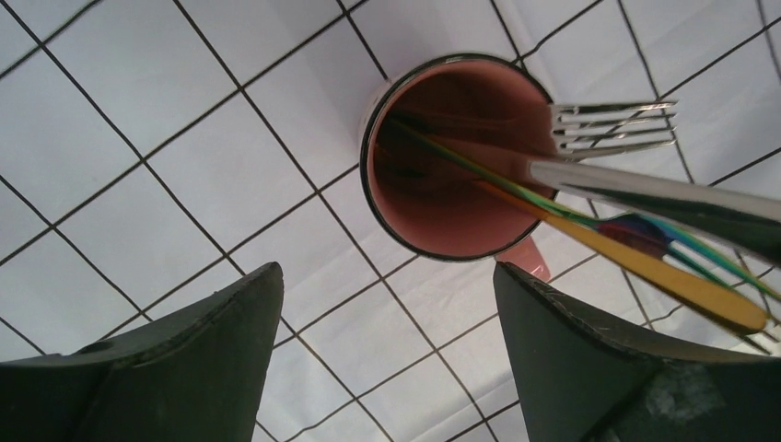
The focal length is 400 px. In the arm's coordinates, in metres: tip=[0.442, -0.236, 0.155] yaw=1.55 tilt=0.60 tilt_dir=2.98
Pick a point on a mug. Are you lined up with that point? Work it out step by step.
Mug: at (442, 212)
Spot straight below the gripper: (371, 192)
Gap right in the image ~ 0.036 m
Gap up in the image ~ 0.003 m
Image right, in the arm's axes = (cos(yaw), sin(yaw)) = (cos(1.55), sin(1.55)) = (0.021, 1.000)
Image up, in the arm's axes = (-sin(yaw), cos(yaw)) = (-1.000, 0.021)
Move = gap right * image right + gap up * image up = 0.036 * (0.021, 1.000) + 0.003 * (-1.000, 0.021) = (-0.002, 0.036) m
Target = tip + move = (0.442, -0.236) + (-0.002, 0.036) = (0.440, -0.200) m
Distance to move = sqrt((-0.002)**2 + 0.036**2) = 0.036 m
Lined up (within 0.02 m)? 0.036 >= 0.02, so no
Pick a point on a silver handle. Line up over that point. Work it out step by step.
Silver handle: at (663, 195)
Spot straight below the gripper: (371, 192)
Gap right in the image ~ 0.094 m
Gap up in the image ~ 0.030 m
Image right, in the arm's axes = (cos(yaw), sin(yaw)) = (cos(1.55), sin(1.55)) = (0.021, 1.000)
Image up, in the arm's axes = (-sin(yaw), cos(yaw)) = (-1.000, 0.021)
Move = gap right * image right + gap up * image up = 0.094 * (0.021, 1.000) + 0.030 * (-1.000, 0.021) = (-0.028, 0.095) m
Target = tip + move = (0.442, -0.236) + (-0.028, 0.095) = (0.414, -0.141) m
Distance to move = sqrt((-0.028)**2 + 0.095**2) = 0.099 m
Lined up to begin with (within 0.02 m)? 0.099 >= 0.02, so no
